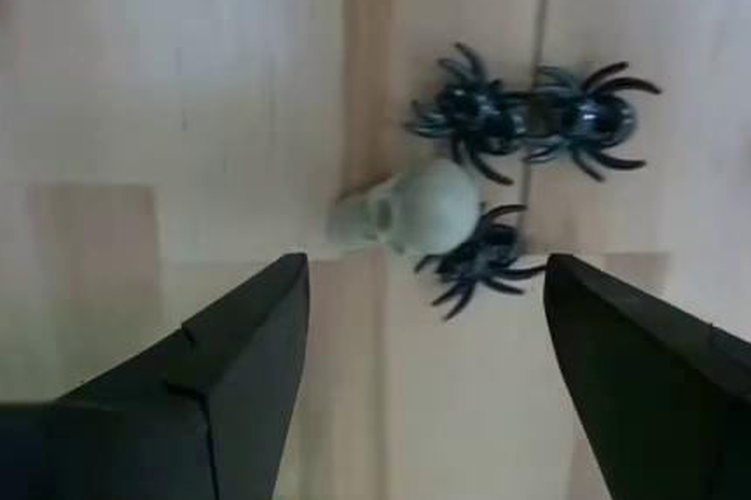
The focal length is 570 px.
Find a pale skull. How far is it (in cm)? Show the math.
Position in the image: (413, 217)
Endpoints: (389, 180), (419, 253)
Span in pixels = sqrt((419 - 389)**2 + (253 - 180)**2) = 79 px
Actual span ~ 1.8 cm
Distance = focal length * actual span / span in pixels = 570 * 1.8 / 79 = 13.0 cm
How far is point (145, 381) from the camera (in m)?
0.061
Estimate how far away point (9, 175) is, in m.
0.126
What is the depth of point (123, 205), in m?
0.131
